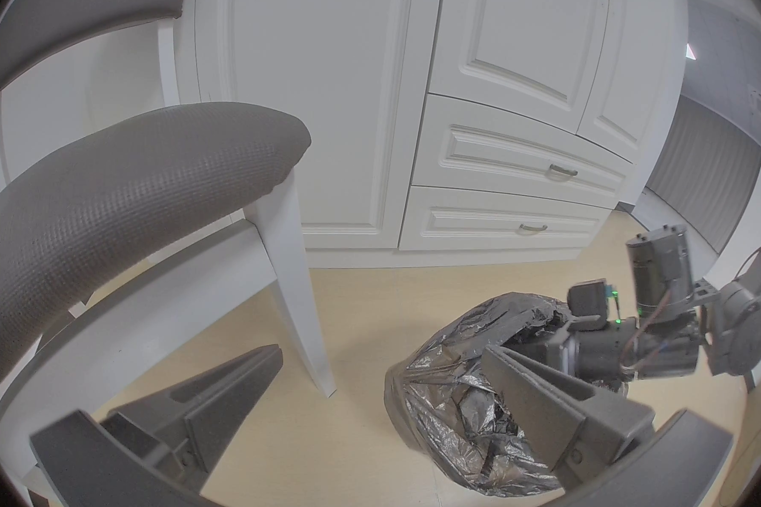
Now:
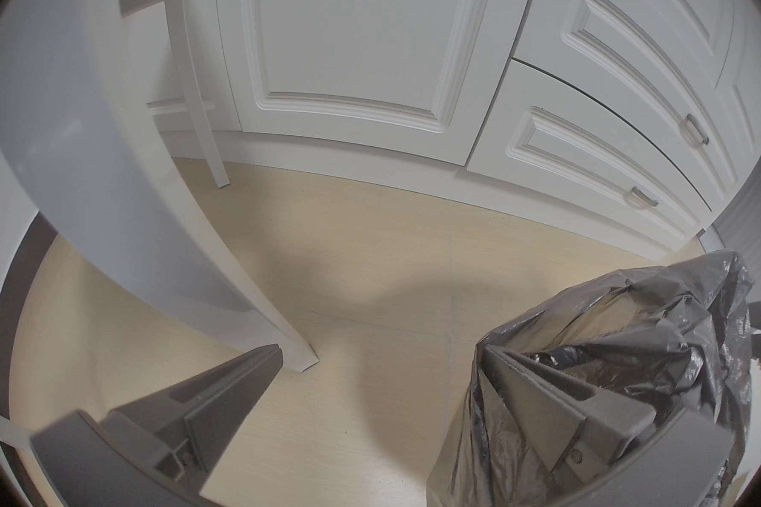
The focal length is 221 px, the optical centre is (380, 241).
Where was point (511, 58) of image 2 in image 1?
[411, 185]
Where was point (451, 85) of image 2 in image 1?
[378, 208]
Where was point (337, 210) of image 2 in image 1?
[320, 293]
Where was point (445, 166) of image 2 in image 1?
[385, 250]
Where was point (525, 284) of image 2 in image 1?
[454, 312]
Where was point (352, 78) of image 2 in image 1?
[317, 213]
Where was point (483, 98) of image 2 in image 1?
[398, 210]
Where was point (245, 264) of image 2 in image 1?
[271, 342]
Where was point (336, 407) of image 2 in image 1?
[354, 412]
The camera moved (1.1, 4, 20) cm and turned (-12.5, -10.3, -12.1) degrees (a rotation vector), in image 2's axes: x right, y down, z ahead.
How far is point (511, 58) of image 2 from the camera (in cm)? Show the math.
Same point in image 1: (411, 185)
Lens distortion: too large to triangulate
Estimated depth ≈ 19.6 cm
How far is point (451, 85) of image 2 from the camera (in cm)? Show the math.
Same point in image 1: (378, 208)
Lens distortion: too large to triangulate
Estimated depth ≈ 24.4 cm
